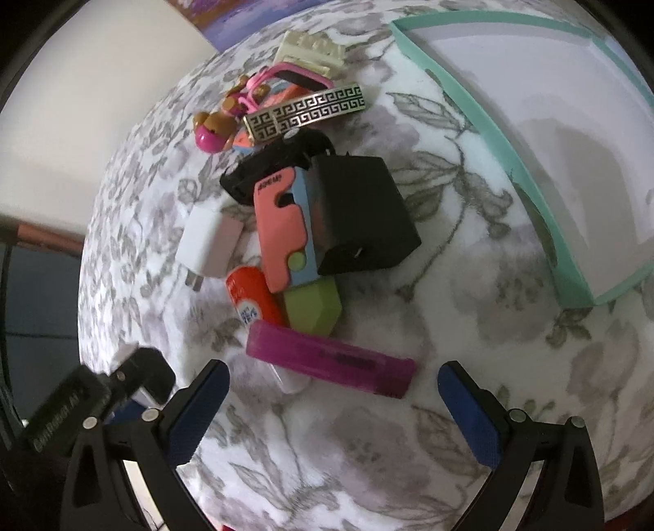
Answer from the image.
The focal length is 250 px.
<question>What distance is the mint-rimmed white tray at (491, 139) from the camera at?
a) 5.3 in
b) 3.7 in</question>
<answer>b)</answer>
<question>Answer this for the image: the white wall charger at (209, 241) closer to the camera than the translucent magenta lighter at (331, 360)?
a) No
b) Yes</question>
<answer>a)</answer>
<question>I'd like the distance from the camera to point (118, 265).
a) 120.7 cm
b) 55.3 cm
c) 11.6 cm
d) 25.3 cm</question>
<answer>d)</answer>
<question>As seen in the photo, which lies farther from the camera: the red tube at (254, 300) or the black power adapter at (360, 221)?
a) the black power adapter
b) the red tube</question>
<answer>b)</answer>
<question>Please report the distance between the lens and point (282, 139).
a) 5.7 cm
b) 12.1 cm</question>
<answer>b)</answer>
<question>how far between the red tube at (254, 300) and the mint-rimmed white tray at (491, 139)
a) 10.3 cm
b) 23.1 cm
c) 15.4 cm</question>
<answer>c)</answer>
